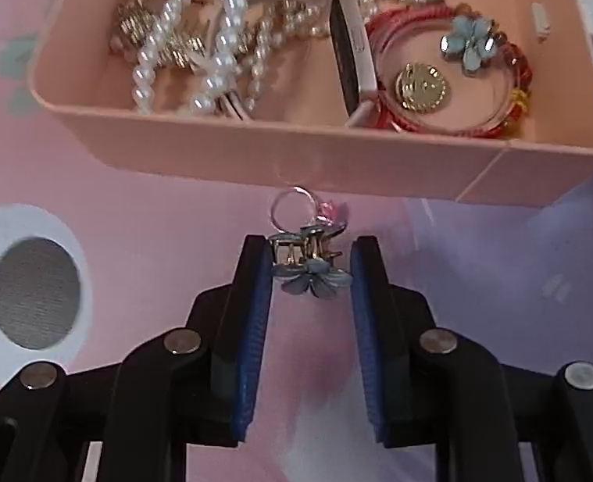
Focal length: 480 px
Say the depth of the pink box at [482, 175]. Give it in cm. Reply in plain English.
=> The depth is 13.7 centimeters.
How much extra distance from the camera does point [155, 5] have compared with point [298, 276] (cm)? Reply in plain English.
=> 2.8 centimeters farther.
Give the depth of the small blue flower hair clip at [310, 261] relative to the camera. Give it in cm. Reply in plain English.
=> Roughly 14.3 centimeters from the viewpoint.
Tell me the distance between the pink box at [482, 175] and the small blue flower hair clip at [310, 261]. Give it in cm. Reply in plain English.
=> Around 5.8 centimeters.
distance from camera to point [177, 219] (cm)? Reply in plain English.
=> Close to 16.4 centimeters.
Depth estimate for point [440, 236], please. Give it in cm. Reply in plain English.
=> Estimated at 16.2 centimeters.
